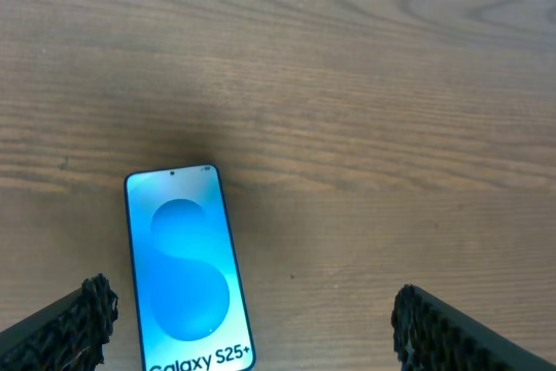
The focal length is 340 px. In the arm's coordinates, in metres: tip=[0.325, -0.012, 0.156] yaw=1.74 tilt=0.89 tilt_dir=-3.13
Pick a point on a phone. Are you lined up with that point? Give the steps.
Phone: at (193, 318)
Spot straight below the gripper: (209, 320)
Offset right in the picture ≈ -0.011 m
Offset up in the picture ≈ 0.002 m
Picture right, in the arm's axes = (cos(yaw), sin(yaw)) = (cos(1.74), sin(1.74)) = (-0.168, 0.986)
Picture up, in the arm's axes = (-sin(yaw), cos(yaw)) = (-0.986, -0.168)
Move = offset right × picture right + offset up × picture up = -0.011 × (-0.168, 0.986) + 0.002 × (-0.986, -0.168) = (0.000, -0.011) m
New position = tip + move = (0.325, -0.012) + (0.000, -0.011) = (0.325, -0.023) m
Length of the move = √(0.000² + (-0.011)²) = 0.011 m
Lined up (within 0.02 m)? 0.011 < 0.02, so yes
